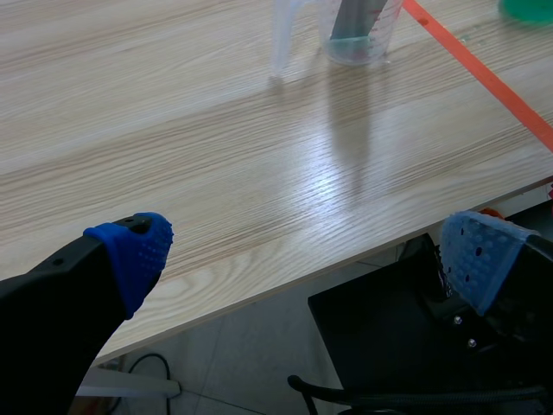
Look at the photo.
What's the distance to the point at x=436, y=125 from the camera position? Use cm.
31.2 cm from the camera.
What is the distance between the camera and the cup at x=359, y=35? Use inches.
About 12.6 in.
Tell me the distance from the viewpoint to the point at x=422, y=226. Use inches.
Somewhere near 10.4 in.
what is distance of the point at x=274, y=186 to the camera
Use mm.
Approximately 293 mm.
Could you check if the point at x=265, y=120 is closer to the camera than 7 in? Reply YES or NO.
NO
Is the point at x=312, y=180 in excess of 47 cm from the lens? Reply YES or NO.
NO
